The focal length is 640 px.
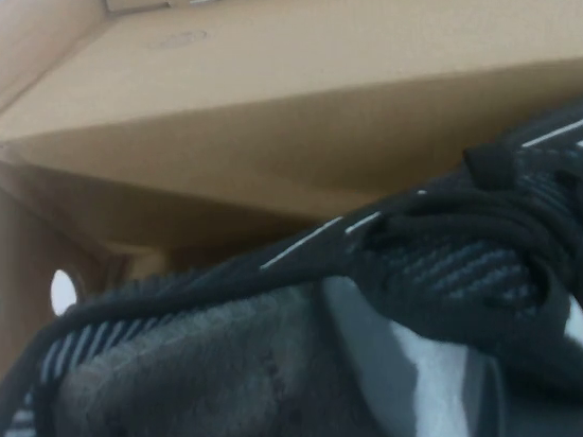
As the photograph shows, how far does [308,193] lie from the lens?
267 millimetres

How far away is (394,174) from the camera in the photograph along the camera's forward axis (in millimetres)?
255

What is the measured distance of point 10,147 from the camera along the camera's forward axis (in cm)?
25.8

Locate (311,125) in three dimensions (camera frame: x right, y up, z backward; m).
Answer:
(0.007, 0.035, -0.239)

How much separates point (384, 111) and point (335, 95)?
1.9 cm

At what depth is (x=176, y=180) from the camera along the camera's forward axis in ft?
0.87

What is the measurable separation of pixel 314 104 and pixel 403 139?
0.04 meters

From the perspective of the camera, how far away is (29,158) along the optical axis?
0.26 m

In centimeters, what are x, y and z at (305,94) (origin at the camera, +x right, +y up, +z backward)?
(0.5, 4.4, -23.0)

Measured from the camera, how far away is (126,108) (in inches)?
9.94

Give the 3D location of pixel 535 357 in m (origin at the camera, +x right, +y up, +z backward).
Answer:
(0.036, -0.021, -0.096)

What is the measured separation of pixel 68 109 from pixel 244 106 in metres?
0.08

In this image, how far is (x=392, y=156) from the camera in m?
0.25

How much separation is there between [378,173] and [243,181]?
0.06 meters

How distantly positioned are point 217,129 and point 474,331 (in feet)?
0.51

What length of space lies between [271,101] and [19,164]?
4.42 inches

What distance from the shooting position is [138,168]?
10.32 inches

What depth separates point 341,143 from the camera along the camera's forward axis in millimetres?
245
